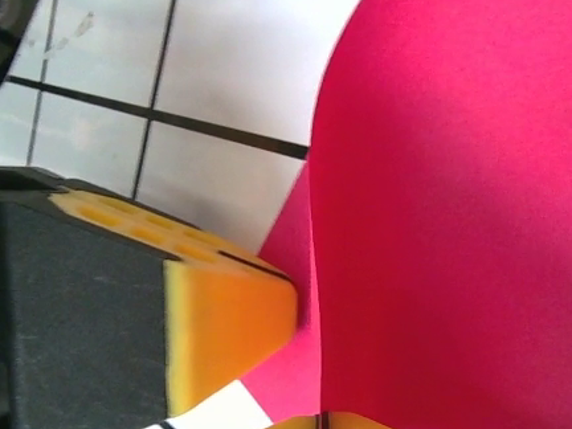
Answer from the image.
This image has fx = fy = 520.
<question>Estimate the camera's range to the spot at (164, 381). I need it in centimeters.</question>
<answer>about 11.1 cm</answer>
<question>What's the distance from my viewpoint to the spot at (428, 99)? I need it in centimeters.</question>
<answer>about 11.5 cm</answer>
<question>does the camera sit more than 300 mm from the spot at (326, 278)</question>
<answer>no</answer>
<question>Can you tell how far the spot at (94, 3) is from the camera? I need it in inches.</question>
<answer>about 9.1 in</answer>
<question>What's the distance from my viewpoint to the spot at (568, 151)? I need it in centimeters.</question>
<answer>about 9.5 cm</answer>
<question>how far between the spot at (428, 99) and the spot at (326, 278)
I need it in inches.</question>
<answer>about 1.9 in</answer>
